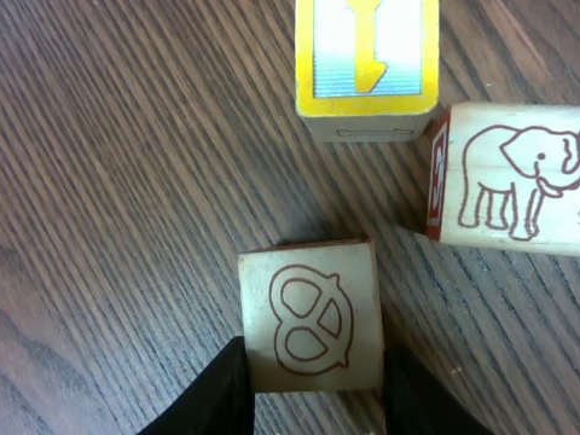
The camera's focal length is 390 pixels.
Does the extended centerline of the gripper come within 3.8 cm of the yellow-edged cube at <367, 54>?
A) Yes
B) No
B) No
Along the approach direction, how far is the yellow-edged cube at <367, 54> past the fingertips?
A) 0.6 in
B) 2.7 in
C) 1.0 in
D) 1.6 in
A) 0.6 in
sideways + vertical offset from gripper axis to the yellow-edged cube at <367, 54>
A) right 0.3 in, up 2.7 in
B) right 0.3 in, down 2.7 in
A) right 0.3 in, up 2.7 in
